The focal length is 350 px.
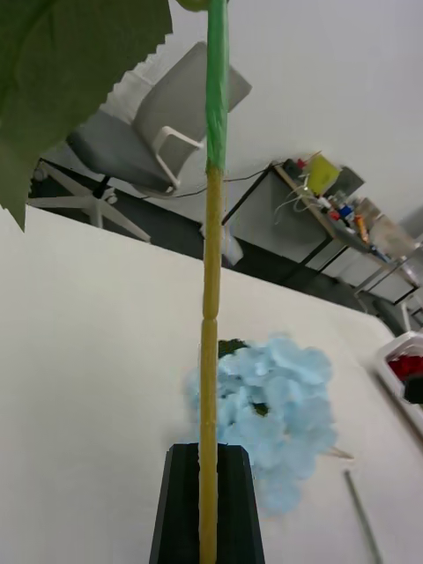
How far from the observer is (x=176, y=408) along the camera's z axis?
35.9 centimetres

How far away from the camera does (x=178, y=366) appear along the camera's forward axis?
15.90 inches

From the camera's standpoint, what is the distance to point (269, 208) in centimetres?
269.2

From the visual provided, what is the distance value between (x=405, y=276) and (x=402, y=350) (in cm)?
234.6

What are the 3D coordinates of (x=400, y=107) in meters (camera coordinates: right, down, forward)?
(1.284, -1.175, 2.300)

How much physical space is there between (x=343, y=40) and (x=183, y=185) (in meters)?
1.19

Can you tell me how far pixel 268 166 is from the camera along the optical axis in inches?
92.30

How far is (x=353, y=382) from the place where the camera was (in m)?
0.68

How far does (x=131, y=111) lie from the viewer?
178.9cm

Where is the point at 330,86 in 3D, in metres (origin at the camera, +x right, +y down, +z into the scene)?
(0.716, -1.165, 2.038)

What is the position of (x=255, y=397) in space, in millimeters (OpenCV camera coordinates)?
(47, 121, 360)

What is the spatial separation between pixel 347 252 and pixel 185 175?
2254 mm

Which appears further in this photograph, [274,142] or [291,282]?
[291,282]

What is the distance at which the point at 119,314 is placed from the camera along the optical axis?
40.1cm

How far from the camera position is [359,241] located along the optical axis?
218.7 centimetres

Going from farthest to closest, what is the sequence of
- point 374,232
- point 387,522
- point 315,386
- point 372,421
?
1. point 374,232
2. point 372,421
3. point 387,522
4. point 315,386

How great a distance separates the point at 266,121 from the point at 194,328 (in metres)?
1.95

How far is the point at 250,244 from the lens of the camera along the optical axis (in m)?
3.01

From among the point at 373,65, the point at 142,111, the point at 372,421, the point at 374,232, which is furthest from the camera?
the point at 374,232

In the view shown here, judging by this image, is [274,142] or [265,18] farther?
[274,142]

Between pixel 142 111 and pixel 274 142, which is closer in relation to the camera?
pixel 142 111

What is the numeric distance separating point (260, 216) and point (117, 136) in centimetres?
150.9

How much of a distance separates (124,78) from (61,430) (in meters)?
1.81
